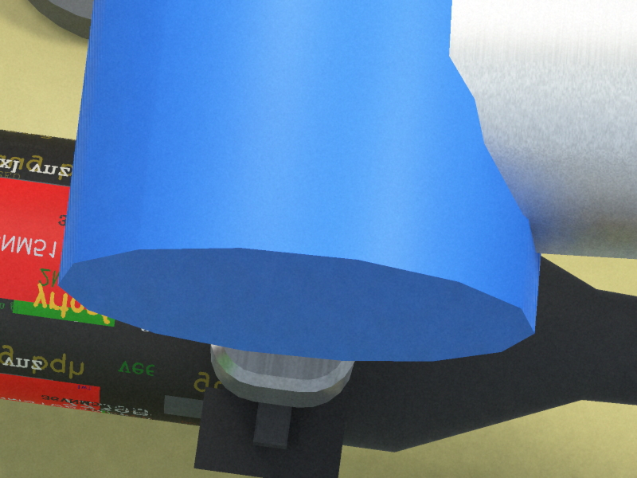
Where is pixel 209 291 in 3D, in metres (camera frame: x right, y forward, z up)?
(-0.021, 0.490, -0.010)

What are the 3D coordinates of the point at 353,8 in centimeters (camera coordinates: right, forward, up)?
(0.6, 46.4, 4.2)

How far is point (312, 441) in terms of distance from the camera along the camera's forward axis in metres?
0.65

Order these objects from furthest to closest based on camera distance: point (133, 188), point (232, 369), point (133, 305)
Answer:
1. point (232, 369)
2. point (133, 305)
3. point (133, 188)

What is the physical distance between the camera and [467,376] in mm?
697

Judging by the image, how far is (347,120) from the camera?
0.46m

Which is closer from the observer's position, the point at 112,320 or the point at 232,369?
the point at 232,369

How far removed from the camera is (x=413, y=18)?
0.47 metres

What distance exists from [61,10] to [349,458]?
7.21 inches

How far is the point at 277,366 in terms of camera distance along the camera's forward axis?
24.50 inches

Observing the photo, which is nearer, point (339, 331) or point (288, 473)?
point (339, 331)

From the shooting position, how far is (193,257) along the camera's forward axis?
46.4 cm

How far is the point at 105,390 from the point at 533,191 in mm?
252

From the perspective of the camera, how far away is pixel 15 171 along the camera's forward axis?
0.70 meters

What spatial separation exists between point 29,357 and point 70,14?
0.21 metres

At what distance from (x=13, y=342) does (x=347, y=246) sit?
25.7 cm

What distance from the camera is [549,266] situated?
2.350ft

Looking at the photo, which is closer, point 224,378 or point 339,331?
point 339,331

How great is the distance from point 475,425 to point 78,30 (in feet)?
0.82

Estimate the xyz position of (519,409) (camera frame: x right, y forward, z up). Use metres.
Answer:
(0.057, 0.714, -0.048)

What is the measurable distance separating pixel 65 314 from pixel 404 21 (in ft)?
0.81

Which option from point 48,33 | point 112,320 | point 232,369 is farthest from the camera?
point 48,33

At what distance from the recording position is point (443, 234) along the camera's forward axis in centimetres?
46.2
